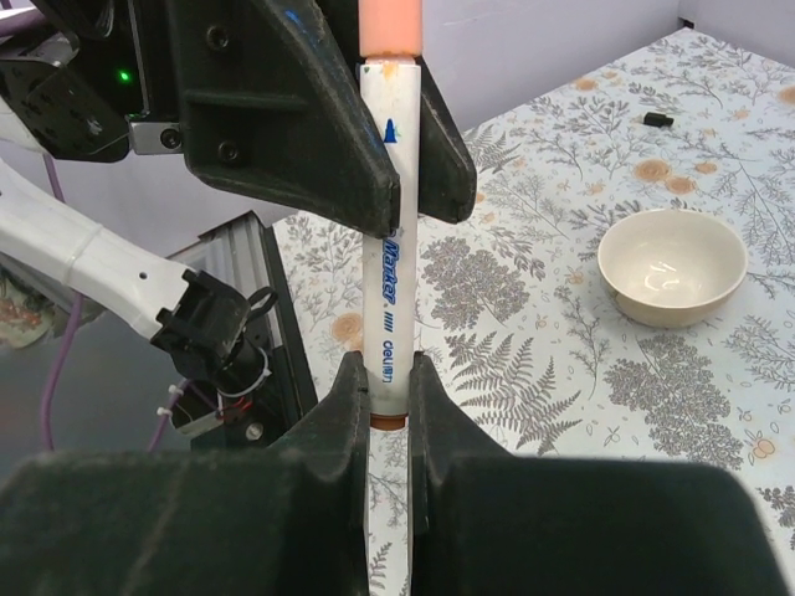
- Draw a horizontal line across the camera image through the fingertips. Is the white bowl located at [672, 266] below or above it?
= above
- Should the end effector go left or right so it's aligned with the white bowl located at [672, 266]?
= right
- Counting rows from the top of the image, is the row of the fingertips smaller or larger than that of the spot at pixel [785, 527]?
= smaller
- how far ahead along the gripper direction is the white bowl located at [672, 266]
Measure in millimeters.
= 245
